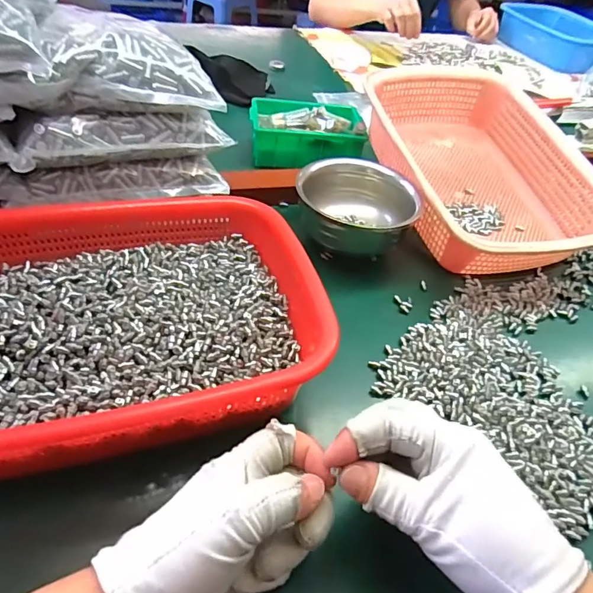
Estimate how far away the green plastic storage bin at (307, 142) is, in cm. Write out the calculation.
Opposite edges: (251, 135), (367, 136)
Real size: about 15.3 cm
Size in the image = sqrt((367 - 251)^2 + (136 - 135)^2) = 116 px
Focal length: about 460 px
Distance from the camera = focal length * real size / size in the image = 460 * 15.3 / 116 = 60.7 cm
